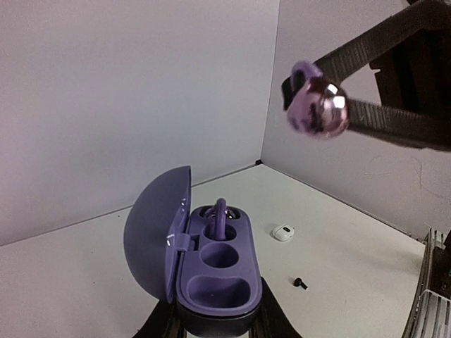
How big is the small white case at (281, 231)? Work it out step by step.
Actual size ~ 5.0 cm
Edges: (274, 228), (292, 237)
Size in the image = sqrt((292 - 274)**2 + (237 - 228)**2) = 20 px
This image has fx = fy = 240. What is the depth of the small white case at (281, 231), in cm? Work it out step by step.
Depth = focal length * actual size / size in the image = 240 * 5.0 / 20 = 60.0 cm
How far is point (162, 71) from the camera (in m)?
0.580
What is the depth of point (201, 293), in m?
0.065
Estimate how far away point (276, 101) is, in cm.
90.4
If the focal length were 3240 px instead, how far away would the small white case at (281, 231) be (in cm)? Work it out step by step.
Depth = focal length * actual size / size in the image = 3240 * 5.0 / 20 = 810.0 cm
